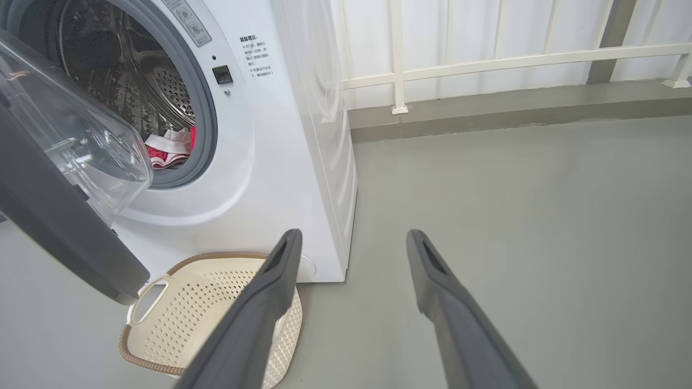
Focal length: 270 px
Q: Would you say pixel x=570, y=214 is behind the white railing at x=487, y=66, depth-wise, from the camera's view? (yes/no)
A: No
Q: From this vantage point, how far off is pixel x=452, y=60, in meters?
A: 1.096 m
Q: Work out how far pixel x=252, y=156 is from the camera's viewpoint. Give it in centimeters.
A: 41.3 cm
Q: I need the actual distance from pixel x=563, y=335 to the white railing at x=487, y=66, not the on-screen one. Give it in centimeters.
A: 98.6 cm
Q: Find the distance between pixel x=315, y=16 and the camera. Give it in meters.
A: 0.459 m
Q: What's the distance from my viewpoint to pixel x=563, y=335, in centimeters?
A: 43.3 cm
